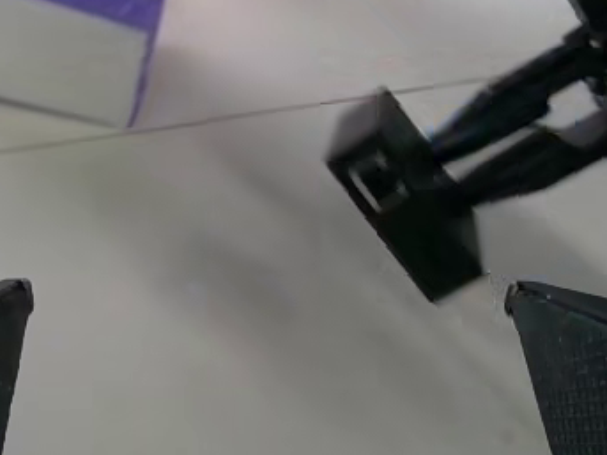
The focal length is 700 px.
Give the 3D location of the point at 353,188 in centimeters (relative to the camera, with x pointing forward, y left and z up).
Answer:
(23.0, -1.5, 1.2)

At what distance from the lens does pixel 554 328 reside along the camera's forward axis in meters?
0.094

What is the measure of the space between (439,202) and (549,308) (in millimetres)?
139

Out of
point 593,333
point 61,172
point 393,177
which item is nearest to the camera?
point 593,333

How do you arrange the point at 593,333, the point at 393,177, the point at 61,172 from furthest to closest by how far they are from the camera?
the point at 61,172, the point at 393,177, the point at 593,333

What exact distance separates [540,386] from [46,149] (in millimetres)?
244

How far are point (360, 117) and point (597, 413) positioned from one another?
0.578 ft

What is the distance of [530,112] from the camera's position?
261 millimetres

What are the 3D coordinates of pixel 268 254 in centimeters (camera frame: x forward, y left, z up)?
(27.9, 1.4, -1.1)

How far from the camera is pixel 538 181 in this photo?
0.820 feet

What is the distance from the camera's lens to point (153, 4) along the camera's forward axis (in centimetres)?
28.0

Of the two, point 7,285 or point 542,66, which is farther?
point 542,66

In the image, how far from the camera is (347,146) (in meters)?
0.231

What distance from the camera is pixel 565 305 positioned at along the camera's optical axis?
0.303 ft

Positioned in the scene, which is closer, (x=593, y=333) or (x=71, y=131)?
(x=593, y=333)

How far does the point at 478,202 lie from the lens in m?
0.257

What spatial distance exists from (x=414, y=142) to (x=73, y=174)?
5.42 inches

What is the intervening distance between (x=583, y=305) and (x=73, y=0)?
0.785ft

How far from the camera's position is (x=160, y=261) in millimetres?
259

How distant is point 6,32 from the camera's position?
0.907ft

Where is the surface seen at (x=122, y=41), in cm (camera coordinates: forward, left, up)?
(28.0, 7.3, 7.6)

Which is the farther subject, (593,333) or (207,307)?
(207,307)

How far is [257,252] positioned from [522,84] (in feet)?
0.374
